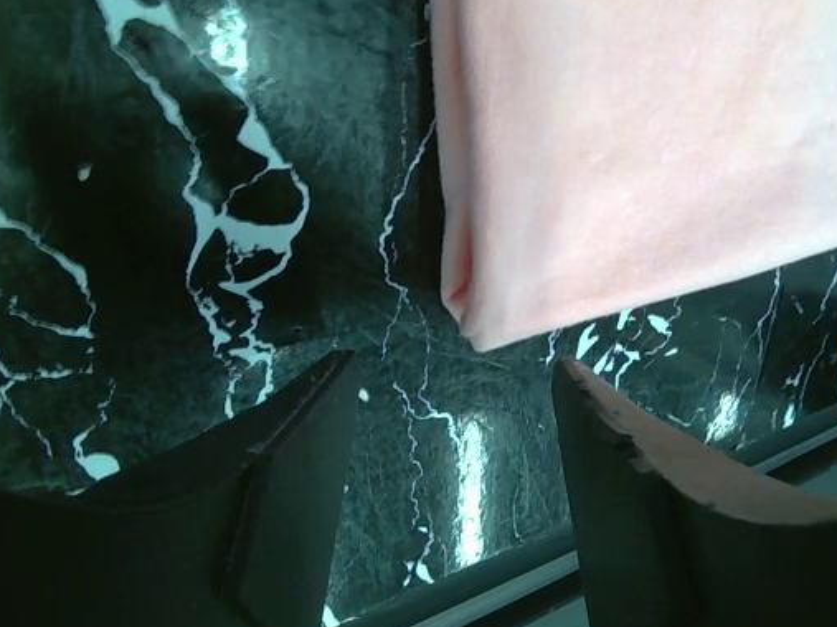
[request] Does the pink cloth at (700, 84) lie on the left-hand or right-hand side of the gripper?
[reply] right
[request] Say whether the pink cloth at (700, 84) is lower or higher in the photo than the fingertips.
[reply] higher
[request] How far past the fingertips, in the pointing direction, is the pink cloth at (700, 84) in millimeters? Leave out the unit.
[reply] 71
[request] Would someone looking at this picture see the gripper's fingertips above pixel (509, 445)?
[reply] yes
